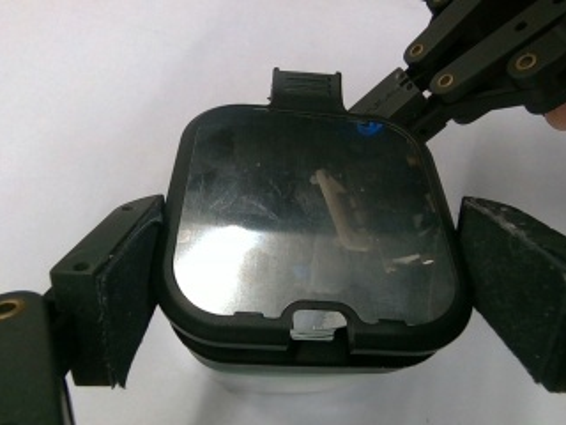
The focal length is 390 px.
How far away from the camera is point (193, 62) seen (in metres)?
0.249

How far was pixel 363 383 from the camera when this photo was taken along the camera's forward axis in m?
0.167

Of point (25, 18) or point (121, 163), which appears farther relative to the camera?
point (25, 18)

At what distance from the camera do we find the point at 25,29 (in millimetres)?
251

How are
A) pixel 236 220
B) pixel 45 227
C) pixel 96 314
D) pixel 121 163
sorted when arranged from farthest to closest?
pixel 121 163, pixel 45 227, pixel 236 220, pixel 96 314

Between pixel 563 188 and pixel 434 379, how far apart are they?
14.1 centimetres

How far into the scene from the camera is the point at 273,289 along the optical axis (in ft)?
0.258

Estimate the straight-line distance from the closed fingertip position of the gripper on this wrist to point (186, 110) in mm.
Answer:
149

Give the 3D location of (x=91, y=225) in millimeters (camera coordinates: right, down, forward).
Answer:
(-97, 7, 190)

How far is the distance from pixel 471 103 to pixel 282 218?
83 mm

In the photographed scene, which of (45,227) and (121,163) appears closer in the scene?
(45,227)

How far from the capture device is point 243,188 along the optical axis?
0.091 m

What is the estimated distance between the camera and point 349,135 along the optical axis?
10.3cm

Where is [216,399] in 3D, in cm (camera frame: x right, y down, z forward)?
(-2.8, 7.8, 15.8)

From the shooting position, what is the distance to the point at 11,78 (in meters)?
0.231

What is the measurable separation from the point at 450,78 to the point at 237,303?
10.3 cm

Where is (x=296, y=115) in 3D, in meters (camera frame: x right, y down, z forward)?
(0.004, -0.027, 0.106)

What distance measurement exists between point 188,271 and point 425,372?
0.137 m

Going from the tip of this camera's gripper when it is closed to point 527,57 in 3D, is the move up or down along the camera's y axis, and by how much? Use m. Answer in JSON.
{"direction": "up", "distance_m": 0.047}

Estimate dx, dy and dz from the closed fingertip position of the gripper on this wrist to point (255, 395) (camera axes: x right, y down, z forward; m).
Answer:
(-0.018, 0.075, 0.049)

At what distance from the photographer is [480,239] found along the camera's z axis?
86 mm

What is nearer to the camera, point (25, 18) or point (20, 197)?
point (20, 197)

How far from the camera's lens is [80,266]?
67 mm

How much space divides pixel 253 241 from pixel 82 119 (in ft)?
0.610

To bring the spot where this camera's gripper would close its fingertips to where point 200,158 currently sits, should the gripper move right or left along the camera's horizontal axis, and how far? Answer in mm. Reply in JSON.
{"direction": "left", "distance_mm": 27}

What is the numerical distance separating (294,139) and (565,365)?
0.074 metres

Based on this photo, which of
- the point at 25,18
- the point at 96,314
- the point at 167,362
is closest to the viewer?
the point at 96,314
